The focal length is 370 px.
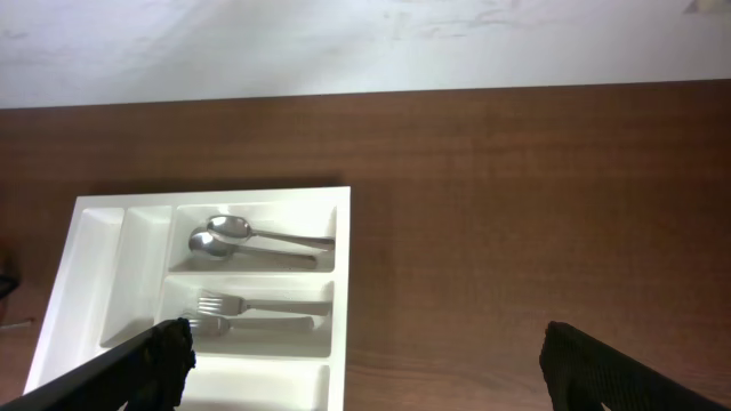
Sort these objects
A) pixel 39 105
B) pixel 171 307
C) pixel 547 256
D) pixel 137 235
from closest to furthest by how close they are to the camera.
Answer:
1. pixel 547 256
2. pixel 171 307
3. pixel 137 235
4. pixel 39 105

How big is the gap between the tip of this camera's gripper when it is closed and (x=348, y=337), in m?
0.42

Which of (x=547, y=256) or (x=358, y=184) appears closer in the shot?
(x=547, y=256)

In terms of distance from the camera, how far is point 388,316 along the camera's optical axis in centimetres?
48.8

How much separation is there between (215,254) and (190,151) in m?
0.20

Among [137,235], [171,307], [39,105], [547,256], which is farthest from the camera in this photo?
[39,105]

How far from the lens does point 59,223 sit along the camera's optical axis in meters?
0.62

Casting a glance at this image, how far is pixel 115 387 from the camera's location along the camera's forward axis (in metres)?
0.07

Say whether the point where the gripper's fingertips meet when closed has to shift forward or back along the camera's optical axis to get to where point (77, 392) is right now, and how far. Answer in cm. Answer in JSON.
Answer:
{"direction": "back", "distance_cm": 3.5}

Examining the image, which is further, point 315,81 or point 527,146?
point 315,81

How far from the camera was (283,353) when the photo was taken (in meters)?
0.47

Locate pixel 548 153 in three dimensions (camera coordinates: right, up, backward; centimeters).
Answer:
(26.5, 7.2, -52.4)

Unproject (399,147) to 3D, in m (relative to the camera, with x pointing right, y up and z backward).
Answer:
(0.056, 0.085, -0.564)

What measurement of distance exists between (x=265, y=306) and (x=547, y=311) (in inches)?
14.60

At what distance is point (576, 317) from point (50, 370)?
2.289 ft

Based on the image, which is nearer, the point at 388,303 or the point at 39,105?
the point at 388,303

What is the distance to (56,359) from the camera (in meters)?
0.51

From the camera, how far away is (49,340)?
0.51m

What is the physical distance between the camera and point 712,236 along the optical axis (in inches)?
17.98

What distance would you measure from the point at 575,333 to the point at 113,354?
0.318 feet

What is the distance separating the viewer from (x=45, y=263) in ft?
1.98

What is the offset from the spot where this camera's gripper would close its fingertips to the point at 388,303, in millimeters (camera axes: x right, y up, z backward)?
(36, -97, -399)

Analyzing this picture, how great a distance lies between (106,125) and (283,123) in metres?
0.35

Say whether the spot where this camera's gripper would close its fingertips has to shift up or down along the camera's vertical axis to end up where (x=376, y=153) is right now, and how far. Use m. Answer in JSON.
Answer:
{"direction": "up", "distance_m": 0.112}

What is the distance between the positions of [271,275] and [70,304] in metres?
0.31

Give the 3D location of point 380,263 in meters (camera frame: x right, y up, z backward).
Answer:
(0.026, -0.082, -0.513)

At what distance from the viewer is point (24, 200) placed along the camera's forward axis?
65.1 cm
